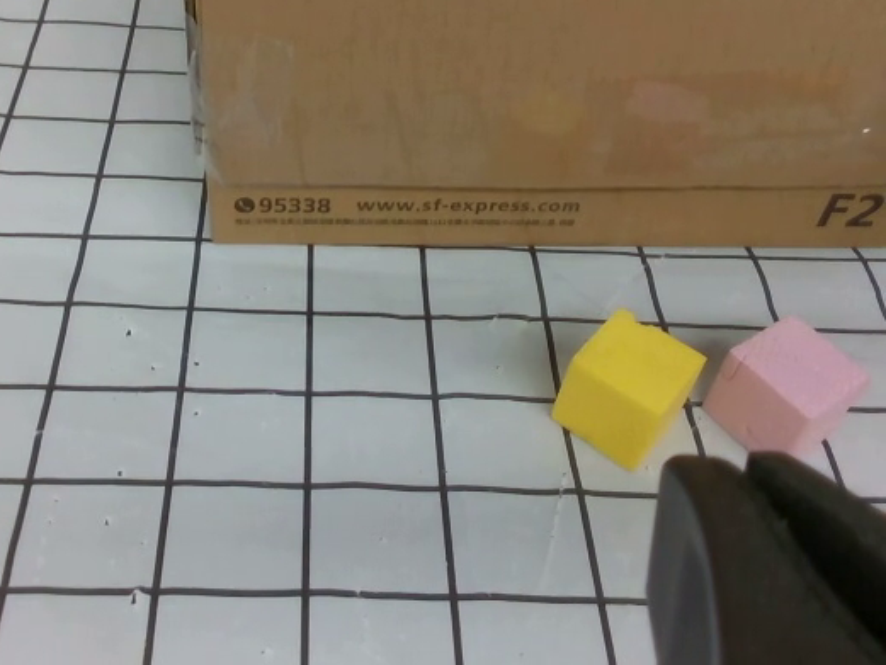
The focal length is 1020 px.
What does the yellow cube measure across? A rough figure will do. About 0.04 metres
For this image, determine the depth of the yellow cube. A rough figure will do. About 0.37 metres
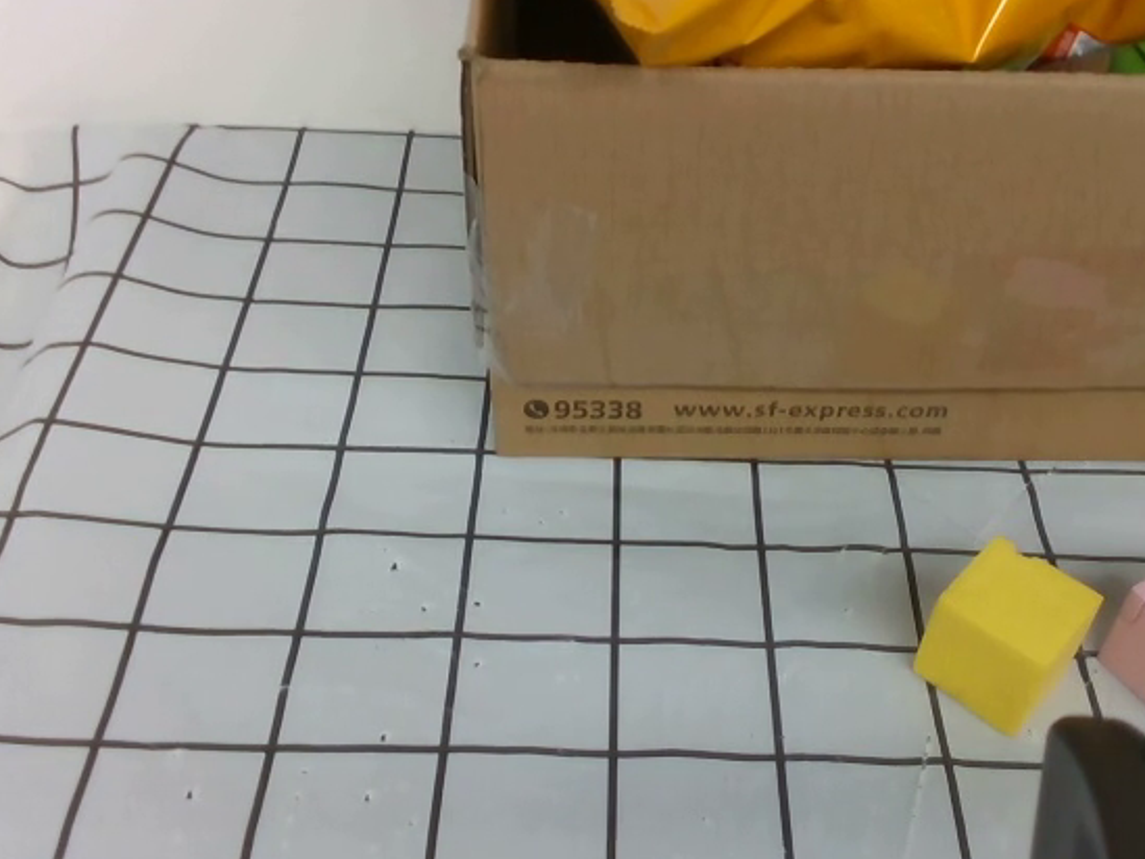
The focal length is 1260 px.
For this image, determine the depth of the yellow cube. A rough figure will do. About 0.37 metres
